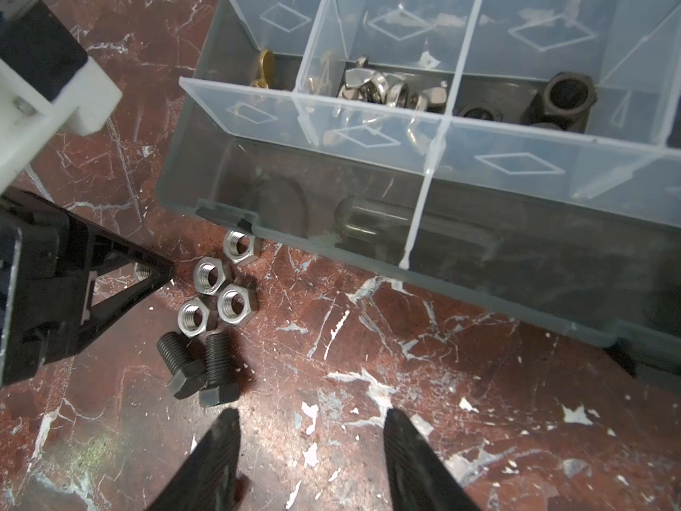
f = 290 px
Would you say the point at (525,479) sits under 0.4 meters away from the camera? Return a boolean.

True

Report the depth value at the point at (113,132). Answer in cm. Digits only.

23.6

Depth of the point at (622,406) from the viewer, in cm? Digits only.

15.8

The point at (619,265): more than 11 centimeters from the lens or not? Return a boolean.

True

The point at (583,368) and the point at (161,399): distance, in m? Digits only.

0.259

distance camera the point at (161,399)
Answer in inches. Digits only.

7.7

